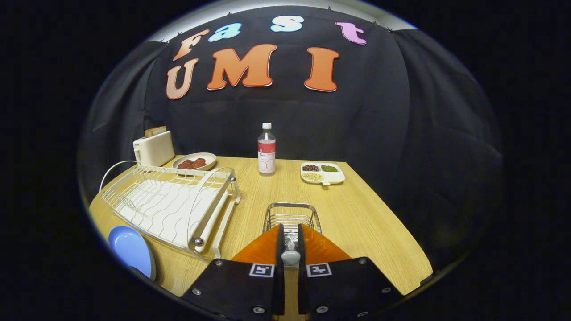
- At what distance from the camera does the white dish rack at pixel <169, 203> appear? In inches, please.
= 10.7
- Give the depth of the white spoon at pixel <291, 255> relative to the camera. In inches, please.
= 3.3
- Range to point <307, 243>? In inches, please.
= 4.0
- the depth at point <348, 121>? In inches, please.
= 25.2
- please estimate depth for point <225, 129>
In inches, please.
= 25.8
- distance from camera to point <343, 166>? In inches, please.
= 23.8
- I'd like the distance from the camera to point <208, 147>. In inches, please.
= 27.4
